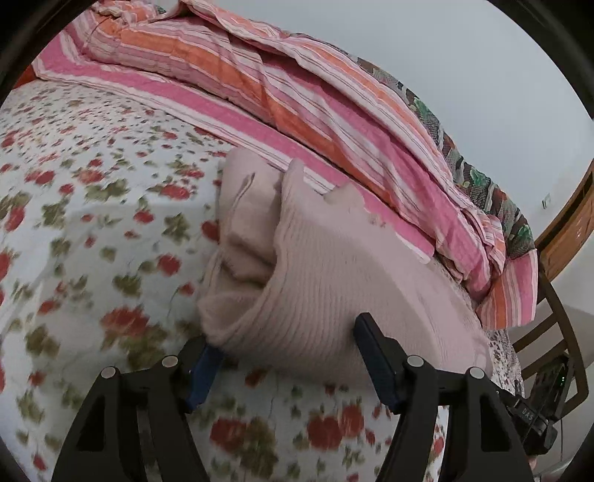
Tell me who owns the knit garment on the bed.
Can't tell from the photo.
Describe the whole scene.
A folded pale pink knit garment lies on a white sheet printed with red flowers and green leaves, with black gripper fingers in front of it. Behind it is a bunched-up pink, orange and white striped cloth, with another patterned fabric beyond. A pale wall fills the background, and a dark wooden chair-like frame stands at the right.
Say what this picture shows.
Black gripper fingers reach toward a folded pale pink ribbed knit garment lying on a floral sheet.
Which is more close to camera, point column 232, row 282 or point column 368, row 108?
Point column 232, row 282.
